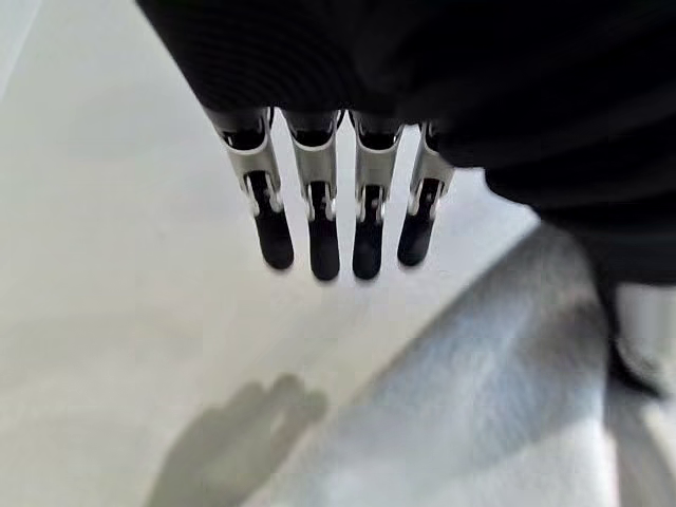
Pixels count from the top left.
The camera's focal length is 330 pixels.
**Question:** The spot at [262, 56]: less than 4 in from camera?
a) Yes
b) No
**Answer:** a

**Question:** What's the z-distance of the spot at [635, 273] from the camera?
a) 6.2 in
b) 2.2 in
c) 3.1 in
d) 4.4 in
**Answer:** d

**Question:** Compute the depth of the spot at [653, 247] in camera coordinates.
a) 12.3 in
b) 3.6 in
c) 22.7 in
d) 6.7 in
**Answer:** b

**Question:** The spot at [433, 431] is less than 12 in from camera, true?
a) No
b) Yes
**Answer:** b

**Question:** Tell me if the spot at [240, 106] is farther away than the spot at [301, 119].
a) No
b) Yes
**Answer:** a

